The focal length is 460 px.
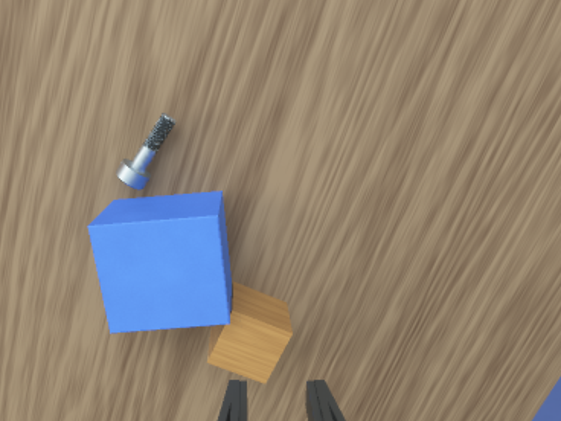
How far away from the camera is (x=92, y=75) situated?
0.687 feet

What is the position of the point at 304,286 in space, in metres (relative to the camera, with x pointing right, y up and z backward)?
(0.012, -0.041, -0.248)

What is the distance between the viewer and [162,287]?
19.5cm

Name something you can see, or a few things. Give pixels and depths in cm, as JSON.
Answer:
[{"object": "block", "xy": [250, 334], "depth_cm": 21.8}, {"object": "bolt", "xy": [147, 154], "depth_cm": 21.0}]

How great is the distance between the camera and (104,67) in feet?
0.686

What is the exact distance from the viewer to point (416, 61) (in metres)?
0.220

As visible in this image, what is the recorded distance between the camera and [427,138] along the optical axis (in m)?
0.231

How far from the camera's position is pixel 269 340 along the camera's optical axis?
0.721 ft

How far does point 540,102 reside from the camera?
0.757ft

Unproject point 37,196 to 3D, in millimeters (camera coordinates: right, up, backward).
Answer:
(-123, 7, -223)

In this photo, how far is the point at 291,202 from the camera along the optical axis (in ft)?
0.769
